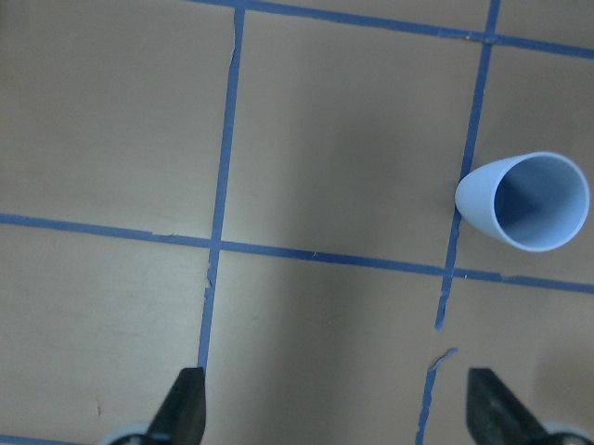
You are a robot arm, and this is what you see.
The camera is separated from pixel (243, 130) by 17 in.
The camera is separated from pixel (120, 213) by 17 in.
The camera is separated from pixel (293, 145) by 17 in.
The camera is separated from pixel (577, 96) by 17 in.
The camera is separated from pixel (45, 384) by 18 in.
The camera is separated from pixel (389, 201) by 17 in.
